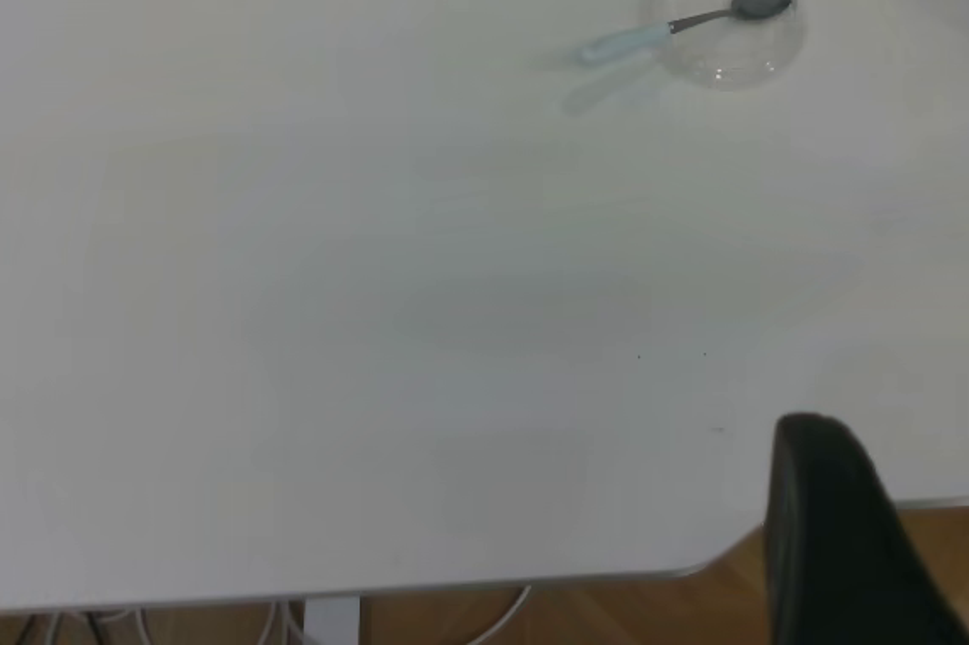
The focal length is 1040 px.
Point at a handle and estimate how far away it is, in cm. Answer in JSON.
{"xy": [613, 46], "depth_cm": 55.4}
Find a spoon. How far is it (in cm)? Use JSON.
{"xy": [759, 0], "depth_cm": 56.3}
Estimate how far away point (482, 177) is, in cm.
52.0
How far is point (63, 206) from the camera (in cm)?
50.8
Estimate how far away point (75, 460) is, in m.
0.457
